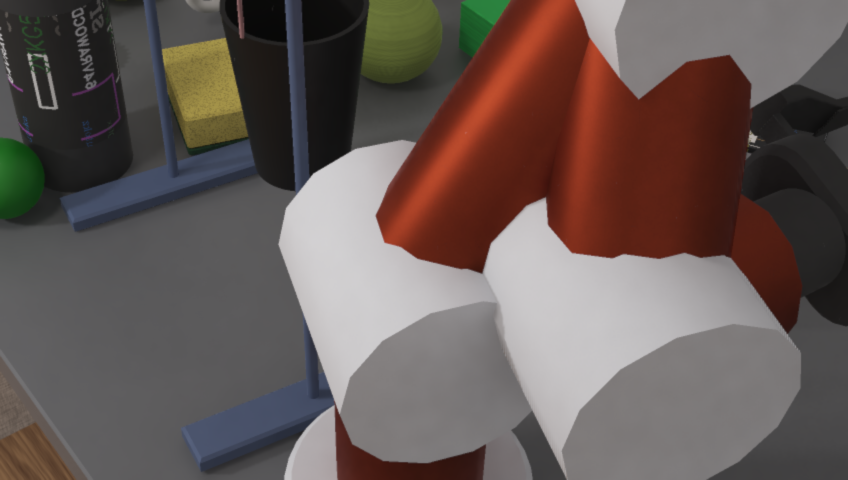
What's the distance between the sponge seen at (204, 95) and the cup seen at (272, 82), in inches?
11.1 in
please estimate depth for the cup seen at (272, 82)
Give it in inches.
27.5 in
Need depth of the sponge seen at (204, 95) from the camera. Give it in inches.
38.1 in
